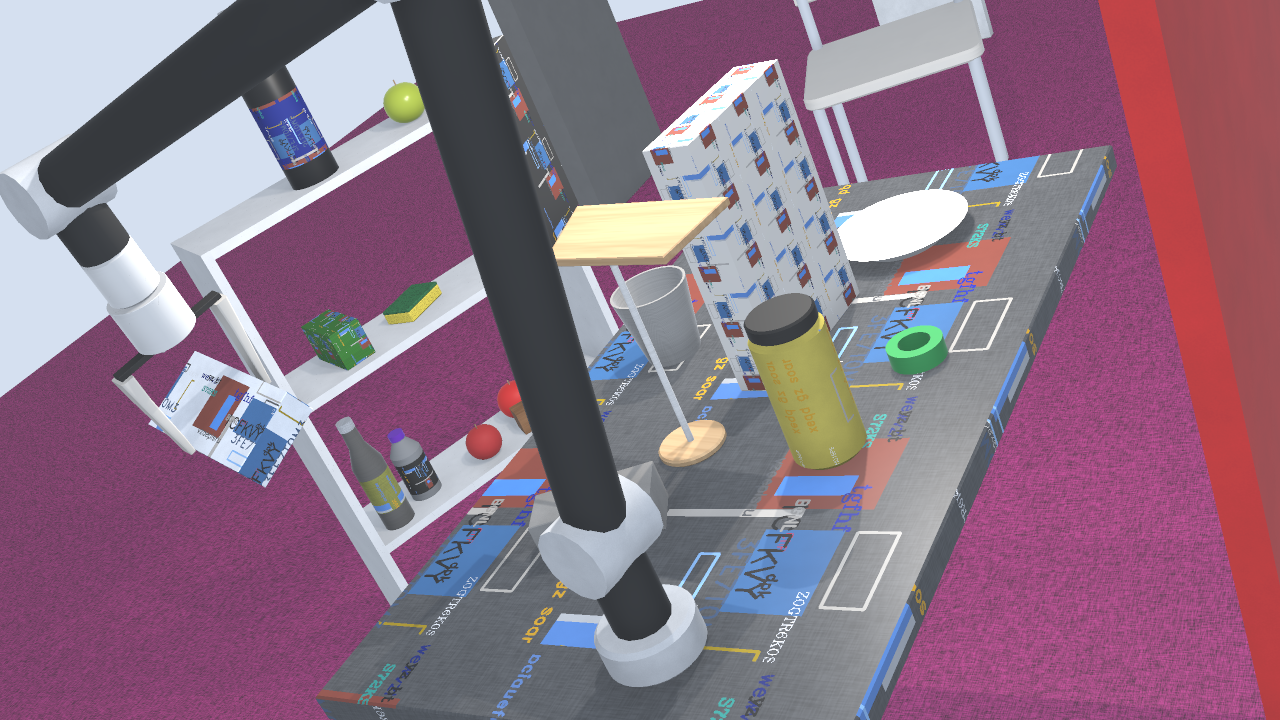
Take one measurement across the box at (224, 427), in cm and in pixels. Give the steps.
Actual size ≈ 8.6 cm
Edges: (209, 457), (252, 377)
Size in the image = √((252 - 209)² + (457 - 377)²) = 91 px
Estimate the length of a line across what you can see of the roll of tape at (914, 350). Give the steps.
Actual size ≈ 5.3 cm
Edges: (889, 359), (944, 340)
Size in the image = √((944 - 889)² + (359 - 340)²) = 58 px
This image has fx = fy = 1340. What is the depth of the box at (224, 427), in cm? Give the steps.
Distance = focal length · actual size / size in the image = 1340 · 8.6 / 91 = 126.6 cm
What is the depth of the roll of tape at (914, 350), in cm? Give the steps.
Distance = focal length · actual size / size in the image = 1340 · 5.3 / 58 = 122.4 cm
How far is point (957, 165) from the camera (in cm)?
373.6
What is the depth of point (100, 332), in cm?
556.9
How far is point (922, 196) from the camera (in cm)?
153.8
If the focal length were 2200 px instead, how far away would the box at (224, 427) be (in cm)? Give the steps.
Distance = focal length · actual size / size in the image = 2200 · 8.6 / 91 = 207.9 cm
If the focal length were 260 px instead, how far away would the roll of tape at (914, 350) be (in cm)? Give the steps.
Distance = focal length · actual size / size in the image = 260 · 5.3 / 58 = 23.8 cm
